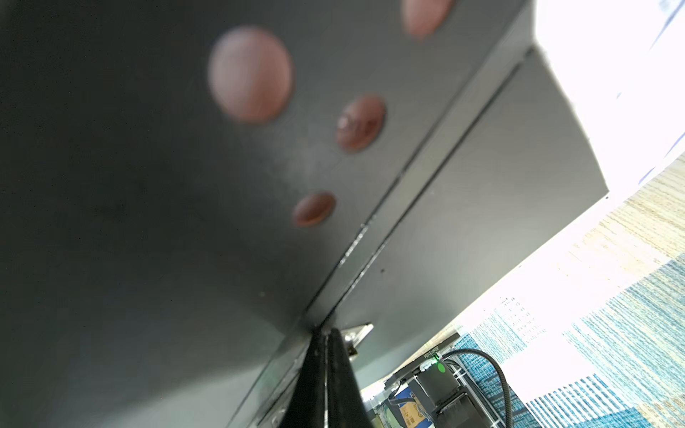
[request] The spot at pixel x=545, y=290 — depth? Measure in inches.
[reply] ~21.9 in
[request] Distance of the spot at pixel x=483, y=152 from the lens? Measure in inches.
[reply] ~2.6 in
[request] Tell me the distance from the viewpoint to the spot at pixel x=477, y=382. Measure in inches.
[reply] ~28.0 in
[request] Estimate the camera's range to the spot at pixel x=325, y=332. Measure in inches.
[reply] ~4.1 in
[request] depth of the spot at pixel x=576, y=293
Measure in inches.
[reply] ~20.2 in
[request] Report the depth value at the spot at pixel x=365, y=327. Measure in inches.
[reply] ~5.0 in
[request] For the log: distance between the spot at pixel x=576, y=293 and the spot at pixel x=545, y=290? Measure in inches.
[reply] ~2.0 in
